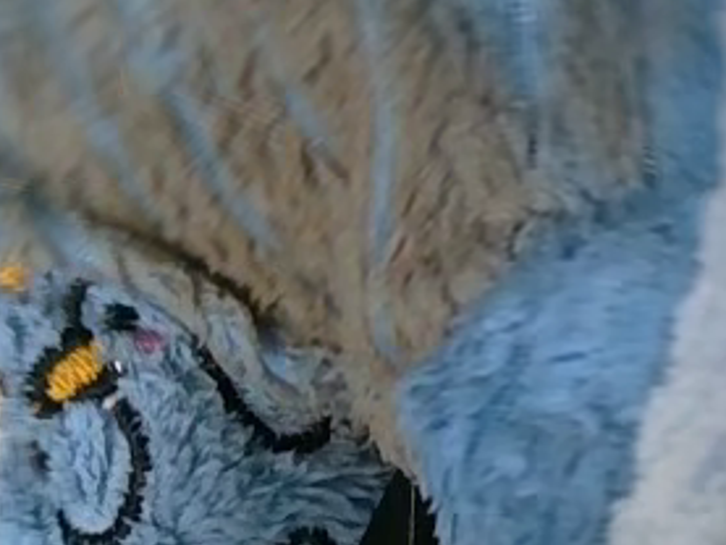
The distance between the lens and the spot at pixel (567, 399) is 8.7 cm.
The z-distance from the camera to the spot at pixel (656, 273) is 8.7 cm.
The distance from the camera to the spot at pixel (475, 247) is 10.0 cm.
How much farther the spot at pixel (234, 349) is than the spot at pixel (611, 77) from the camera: 2.0 cm.
